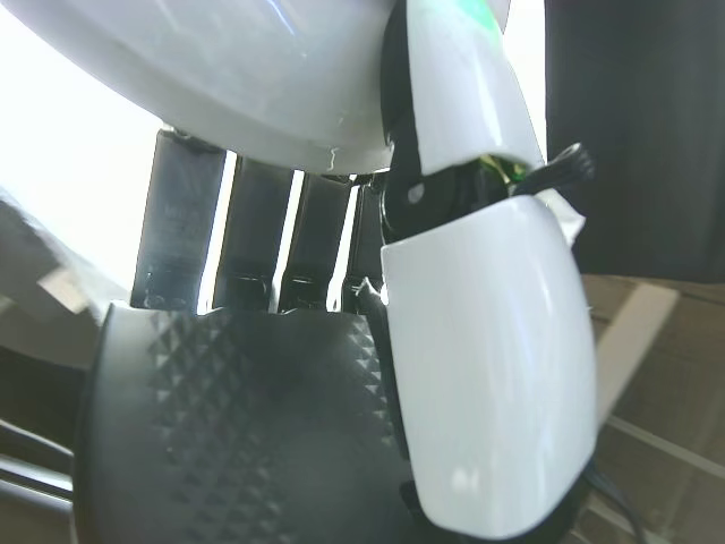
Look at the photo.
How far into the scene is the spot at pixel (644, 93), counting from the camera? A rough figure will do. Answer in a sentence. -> The estimated depth of the spot at pixel (644, 93) from the camera is 63 centimetres.
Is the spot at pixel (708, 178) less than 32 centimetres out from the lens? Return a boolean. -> false
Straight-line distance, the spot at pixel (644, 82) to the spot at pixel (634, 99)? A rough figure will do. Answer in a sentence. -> The vector from the spot at pixel (644, 82) to the spot at pixel (634, 99) has a length of 3 centimetres.
